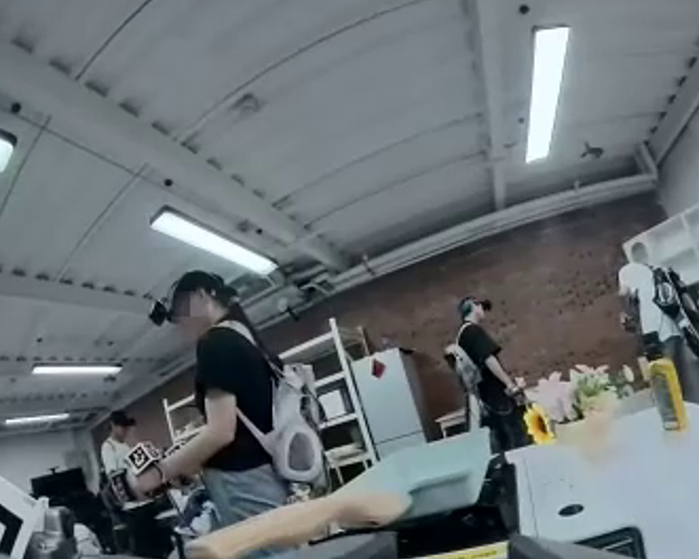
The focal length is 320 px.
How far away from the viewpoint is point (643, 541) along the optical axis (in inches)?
4.10

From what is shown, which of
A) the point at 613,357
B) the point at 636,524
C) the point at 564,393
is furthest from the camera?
the point at 613,357

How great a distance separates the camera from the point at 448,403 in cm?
323.4

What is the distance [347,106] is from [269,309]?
106.49 inches

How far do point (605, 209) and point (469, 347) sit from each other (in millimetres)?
2588

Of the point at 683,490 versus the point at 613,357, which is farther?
the point at 613,357

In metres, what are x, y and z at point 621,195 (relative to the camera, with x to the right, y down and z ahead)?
(2.956, -1.209, 2.927)

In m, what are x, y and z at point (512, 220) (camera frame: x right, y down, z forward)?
(1.722, -0.735, 3.321)

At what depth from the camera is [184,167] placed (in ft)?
7.599

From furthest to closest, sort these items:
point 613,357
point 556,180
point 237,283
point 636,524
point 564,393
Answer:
point 237,283 → point 556,180 → point 613,357 → point 564,393 → point 636,524

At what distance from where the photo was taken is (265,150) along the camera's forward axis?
256.7cm

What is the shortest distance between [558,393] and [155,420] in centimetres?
584.5

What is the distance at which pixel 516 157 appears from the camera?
2949mm

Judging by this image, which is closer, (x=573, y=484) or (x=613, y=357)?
(x=573, y=484)

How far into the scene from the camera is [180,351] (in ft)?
15.350

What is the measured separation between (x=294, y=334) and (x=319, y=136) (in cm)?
268.2

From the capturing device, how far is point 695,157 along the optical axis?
2.054m

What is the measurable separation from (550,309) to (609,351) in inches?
31.71

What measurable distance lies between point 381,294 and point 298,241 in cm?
121.8

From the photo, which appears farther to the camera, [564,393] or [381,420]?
[381,420]

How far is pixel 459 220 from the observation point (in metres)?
3.862

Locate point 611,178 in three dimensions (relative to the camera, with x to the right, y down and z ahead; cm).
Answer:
(288.8, -142.3, 305.0)

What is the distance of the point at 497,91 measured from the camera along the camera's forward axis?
2016 mm
